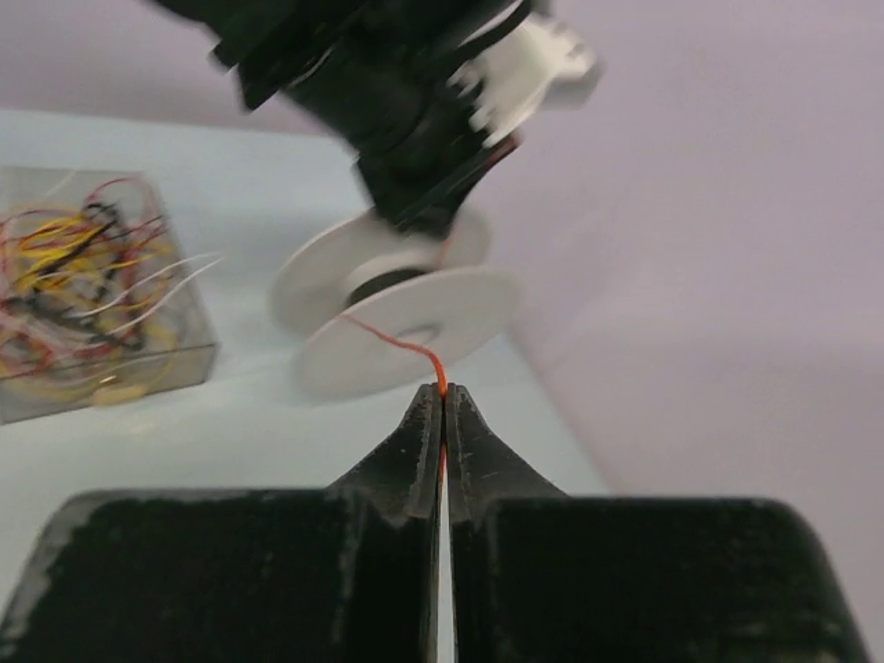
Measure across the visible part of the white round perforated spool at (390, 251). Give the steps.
Actual span ≈ 17.5 cm
Edges: (270, 302), (478, 214)
Apparent span = sqrt((478 - 270)^2 + (302 - 214)^2) = 226 px
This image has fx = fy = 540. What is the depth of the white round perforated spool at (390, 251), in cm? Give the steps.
Distance = focal length * actual span / apparent span = 540 * 17.5 / 226 = 41.8 cm
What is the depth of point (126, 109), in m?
0.70
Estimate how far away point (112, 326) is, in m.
0.48
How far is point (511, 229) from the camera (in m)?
0.77
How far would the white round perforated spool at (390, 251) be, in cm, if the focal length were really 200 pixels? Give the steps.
Distance = focal length * actual span / apparent span = 200 * 17.5 / 226 = 15.5 cm
